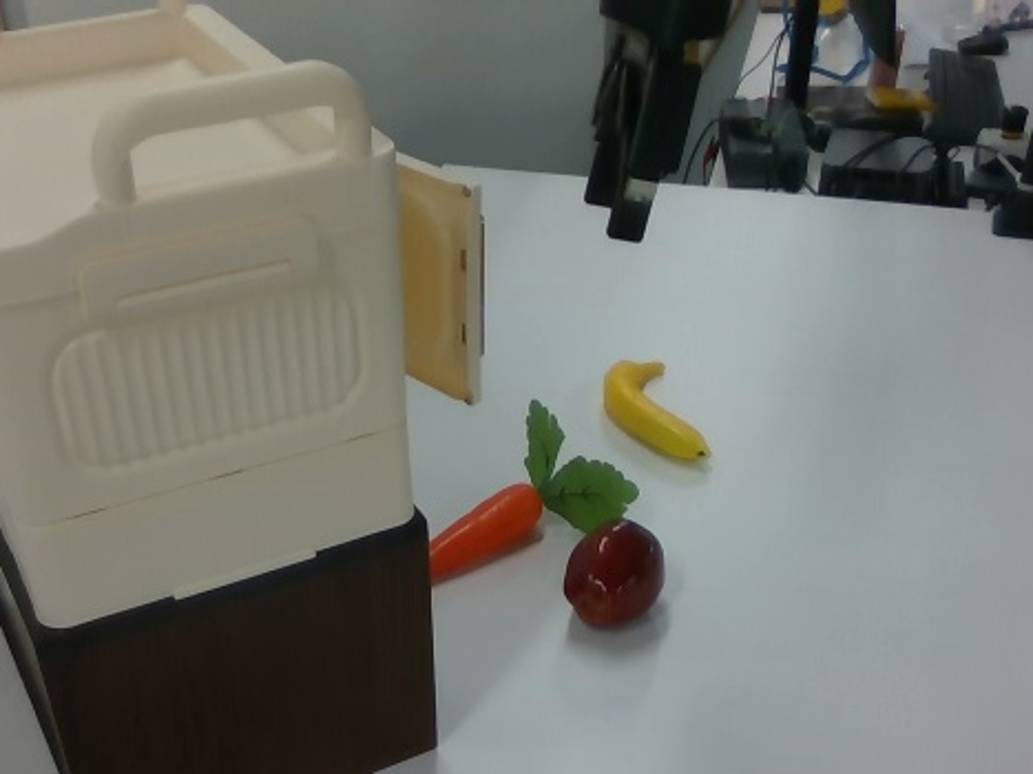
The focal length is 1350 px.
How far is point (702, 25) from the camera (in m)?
0.765
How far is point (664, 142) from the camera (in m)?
0.779
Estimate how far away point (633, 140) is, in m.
0.776
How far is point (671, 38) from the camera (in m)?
0.763
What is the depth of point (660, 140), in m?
0.785
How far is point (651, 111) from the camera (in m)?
0.747
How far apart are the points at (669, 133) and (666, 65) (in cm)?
4.8
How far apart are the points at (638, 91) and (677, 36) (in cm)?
3.7
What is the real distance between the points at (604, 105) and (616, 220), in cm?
9.2
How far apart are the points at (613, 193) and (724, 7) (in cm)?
14.4
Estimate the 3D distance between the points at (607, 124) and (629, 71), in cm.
6.9
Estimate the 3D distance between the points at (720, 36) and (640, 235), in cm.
12.0
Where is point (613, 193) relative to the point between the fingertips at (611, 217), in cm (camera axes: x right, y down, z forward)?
0.6, -2.4, 3.6
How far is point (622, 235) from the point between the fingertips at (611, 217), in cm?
4.8
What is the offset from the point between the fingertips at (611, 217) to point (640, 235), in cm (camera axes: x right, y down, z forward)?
1.1, 2.1, -4.3
